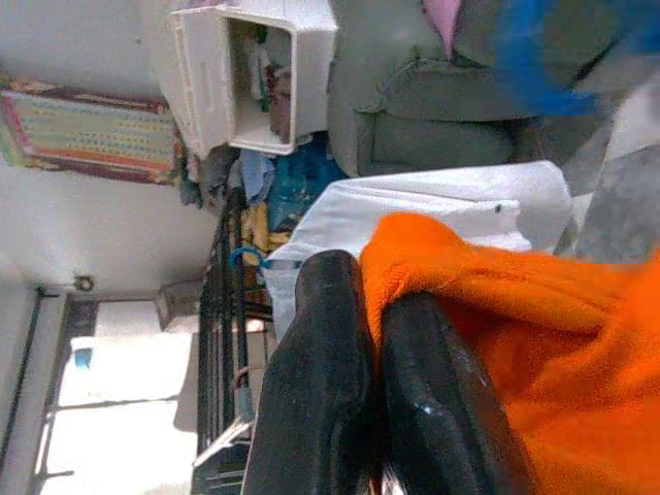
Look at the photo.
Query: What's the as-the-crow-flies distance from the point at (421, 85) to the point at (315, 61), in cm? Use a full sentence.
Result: Measured in 3D, the distance from the point at (421, 85) to the point at (315, 61) is 27.2 cm.
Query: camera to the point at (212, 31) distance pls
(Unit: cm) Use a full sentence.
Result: The range from the camera to the point at (212, 31) is 92.8 cm.
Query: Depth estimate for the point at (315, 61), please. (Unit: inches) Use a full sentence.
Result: From where the picture was taken, the point at (315, 61) is about 38.4 in away.
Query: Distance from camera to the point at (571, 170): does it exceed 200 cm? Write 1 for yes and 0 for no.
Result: 0
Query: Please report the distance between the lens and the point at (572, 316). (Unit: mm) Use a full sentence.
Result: The point at (572, 316) sits 84 mm from the camera.
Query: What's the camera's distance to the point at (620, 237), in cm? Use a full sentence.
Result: Measured from the camera, the point at (620, 237) is 90.3 cm away.
